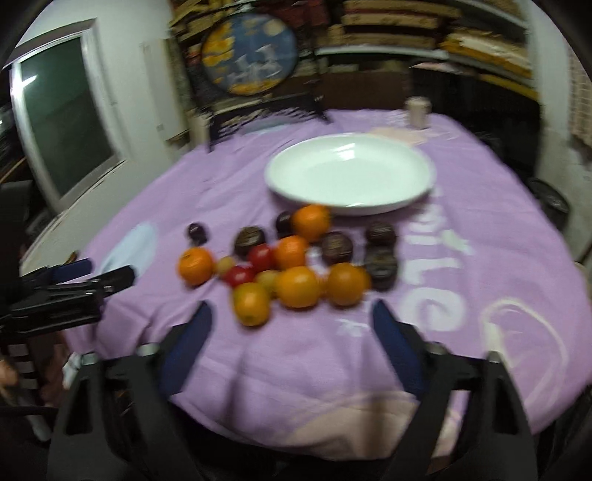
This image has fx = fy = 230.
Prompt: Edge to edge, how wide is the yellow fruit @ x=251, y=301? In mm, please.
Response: ~30 millimeters

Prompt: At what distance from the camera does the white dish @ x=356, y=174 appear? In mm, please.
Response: ~343 millimeters

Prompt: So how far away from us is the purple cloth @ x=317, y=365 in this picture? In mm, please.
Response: ~148 millimeters

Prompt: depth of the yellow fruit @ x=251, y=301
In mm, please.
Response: ~175 millimeters

